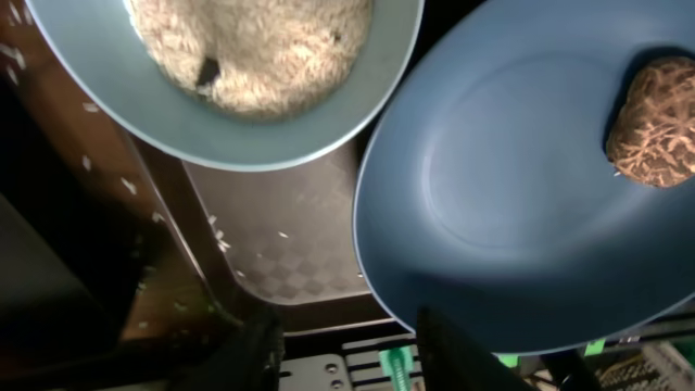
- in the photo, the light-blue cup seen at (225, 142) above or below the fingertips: above
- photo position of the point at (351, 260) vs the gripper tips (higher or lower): higher
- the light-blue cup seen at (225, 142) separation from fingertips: 3.6 inches
